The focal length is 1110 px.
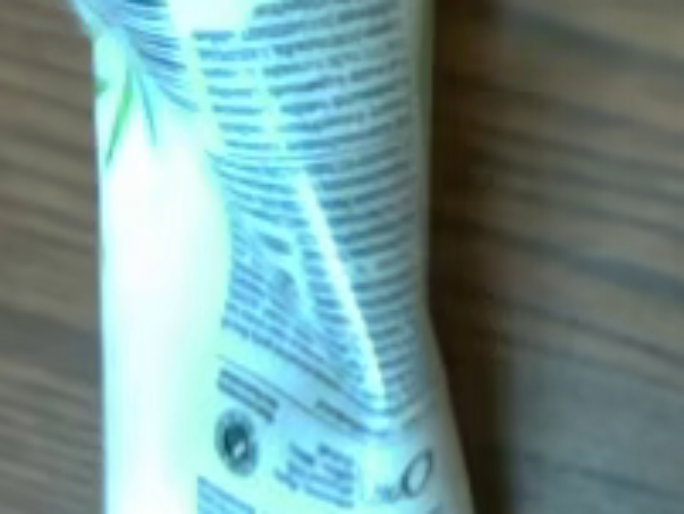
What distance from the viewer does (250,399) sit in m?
0.135

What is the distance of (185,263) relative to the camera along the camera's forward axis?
0.133 meters

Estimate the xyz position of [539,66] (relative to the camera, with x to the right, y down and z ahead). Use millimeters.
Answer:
(28, -26, 151)

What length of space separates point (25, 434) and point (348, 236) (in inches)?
3.95

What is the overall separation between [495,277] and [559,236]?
0.012m

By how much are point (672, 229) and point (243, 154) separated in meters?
0.071

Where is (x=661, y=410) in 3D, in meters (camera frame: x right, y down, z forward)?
(0.049, 0.023, 0.165)

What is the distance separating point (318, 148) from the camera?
11.3cm

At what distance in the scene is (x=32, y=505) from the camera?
7.90 inches

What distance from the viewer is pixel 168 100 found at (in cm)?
12.0

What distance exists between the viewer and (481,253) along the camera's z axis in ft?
0.535

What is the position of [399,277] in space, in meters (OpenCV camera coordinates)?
(0.007, 0.002, 0.122)

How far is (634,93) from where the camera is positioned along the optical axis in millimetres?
149

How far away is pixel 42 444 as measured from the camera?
0.640ft

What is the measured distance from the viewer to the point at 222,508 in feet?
0.474

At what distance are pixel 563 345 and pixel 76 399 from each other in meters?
0.082

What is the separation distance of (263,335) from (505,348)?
2.02 inches
